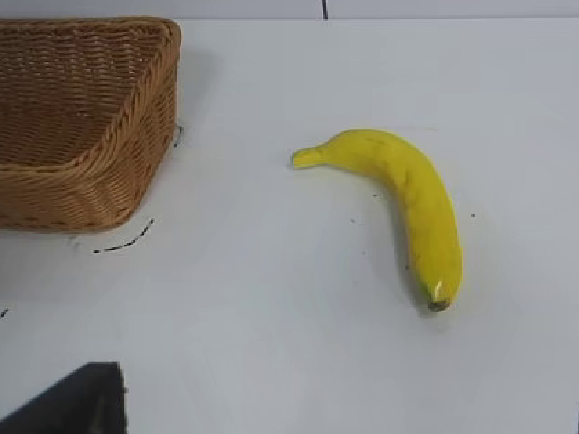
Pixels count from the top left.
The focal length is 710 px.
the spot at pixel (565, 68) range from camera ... 23.9 in
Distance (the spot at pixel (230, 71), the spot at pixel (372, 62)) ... 5.2 in
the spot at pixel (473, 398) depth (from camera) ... 15.4 in
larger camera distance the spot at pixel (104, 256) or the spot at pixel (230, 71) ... the spot at pixel (230, 71)
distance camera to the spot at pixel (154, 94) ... 20.2 in
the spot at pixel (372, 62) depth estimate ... 25.6 in
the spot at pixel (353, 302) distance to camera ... 17.8 in
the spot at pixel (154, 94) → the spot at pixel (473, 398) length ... 11.8 in
